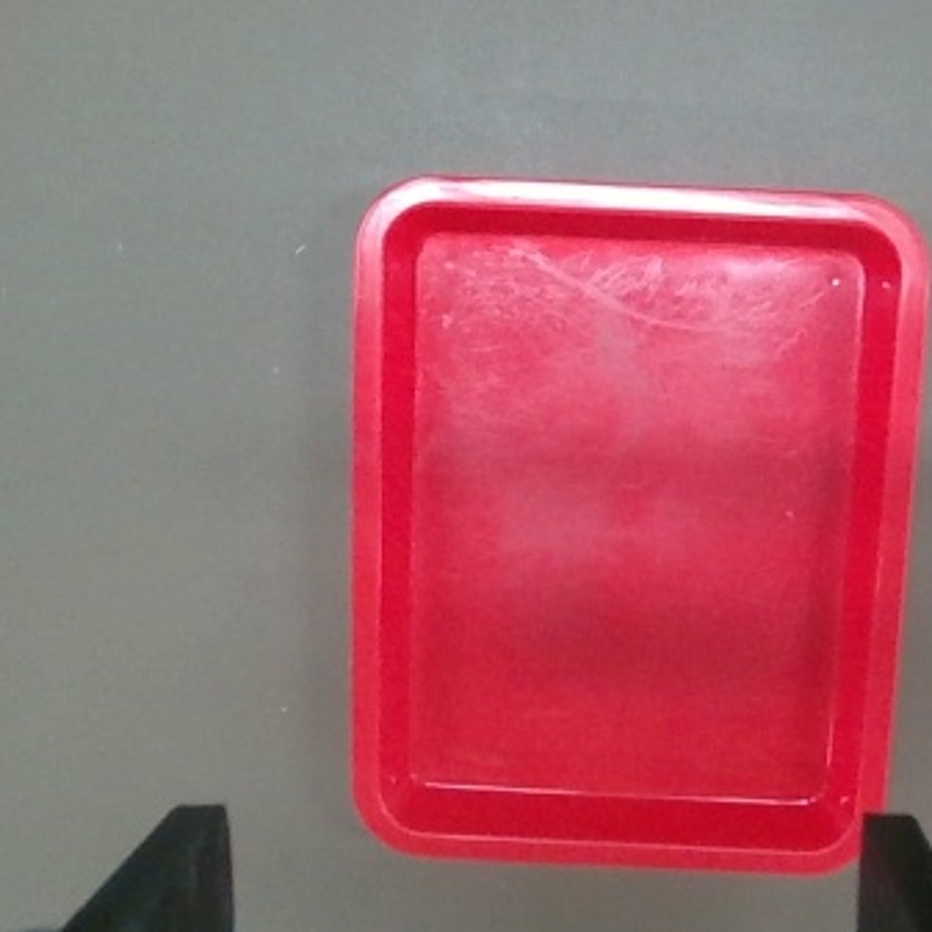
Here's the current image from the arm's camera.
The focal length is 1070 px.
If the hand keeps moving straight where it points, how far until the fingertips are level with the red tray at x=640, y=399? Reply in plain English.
The forward offset of the red tray at x=640, y=399 from the gripper's fingertips along the approach axis is 37.0 cm.
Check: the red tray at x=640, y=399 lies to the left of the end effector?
No
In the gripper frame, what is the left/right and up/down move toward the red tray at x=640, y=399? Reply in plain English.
To line the gripper up with the red tray at x=640, y=399 in its own frame, it should move 2.1 cm right and 4.0 cm up.
